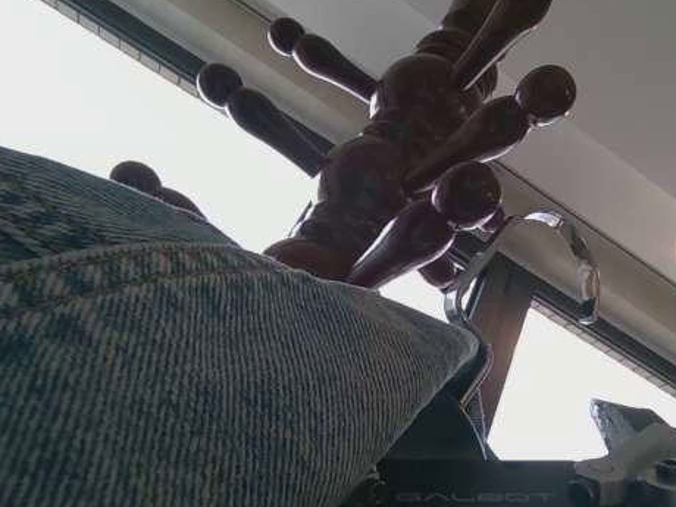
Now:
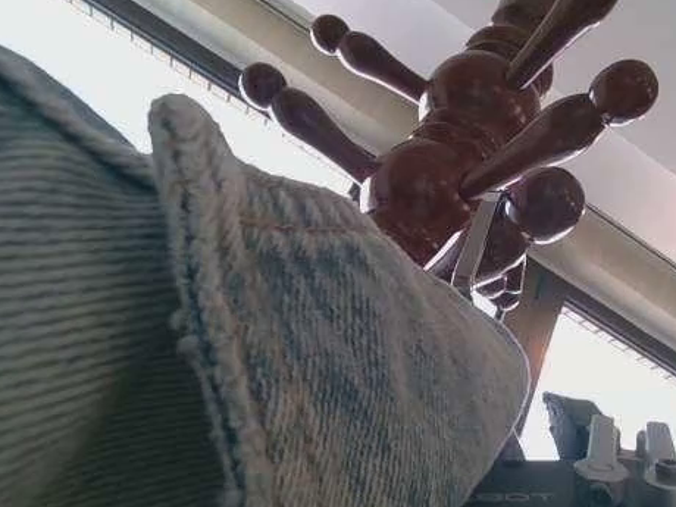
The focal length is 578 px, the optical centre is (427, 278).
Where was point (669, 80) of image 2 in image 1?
[631, 79]
